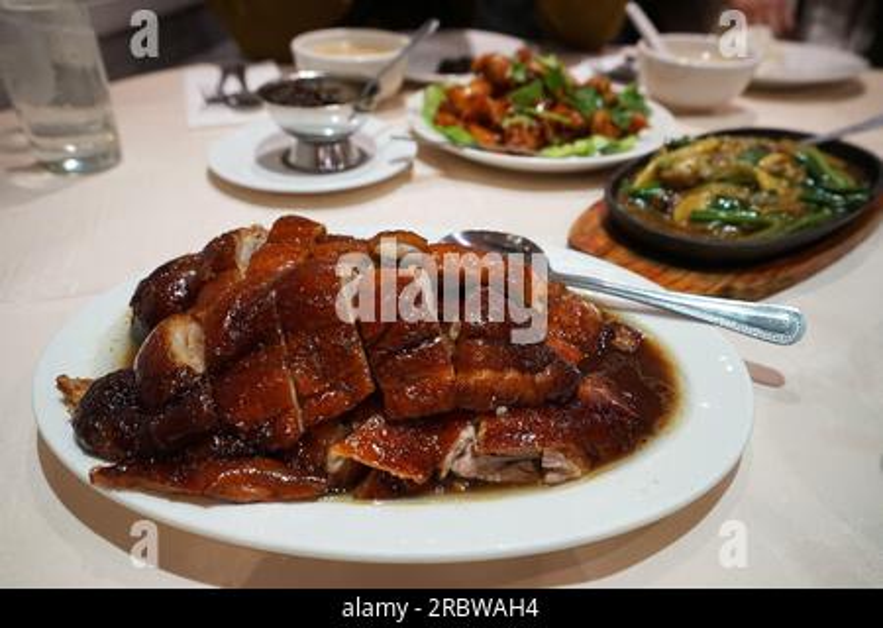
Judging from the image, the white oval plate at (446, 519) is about 32.5cm long.
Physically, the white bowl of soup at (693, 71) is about 9.9cm in length.
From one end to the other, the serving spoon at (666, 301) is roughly 21.2cm.
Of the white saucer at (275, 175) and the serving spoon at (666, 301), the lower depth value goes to the serving spoon.
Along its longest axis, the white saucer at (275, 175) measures 15.9cm.
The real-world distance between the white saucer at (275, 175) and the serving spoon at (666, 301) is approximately 34.0cm.
